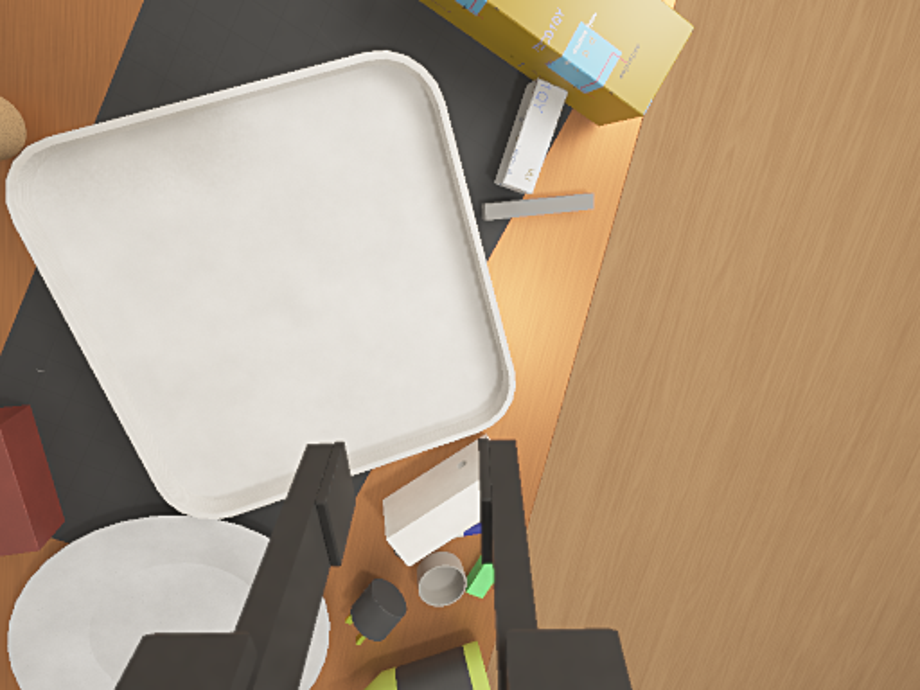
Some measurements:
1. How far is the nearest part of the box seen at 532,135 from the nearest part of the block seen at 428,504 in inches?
8.3
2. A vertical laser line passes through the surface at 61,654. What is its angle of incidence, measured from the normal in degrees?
13
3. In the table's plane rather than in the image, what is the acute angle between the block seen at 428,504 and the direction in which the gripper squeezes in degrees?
29
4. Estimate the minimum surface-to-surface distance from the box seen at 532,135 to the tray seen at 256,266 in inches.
1.0
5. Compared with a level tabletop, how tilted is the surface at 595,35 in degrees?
0
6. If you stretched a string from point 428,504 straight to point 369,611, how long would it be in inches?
4.8
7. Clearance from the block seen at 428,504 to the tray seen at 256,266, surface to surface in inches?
0.7
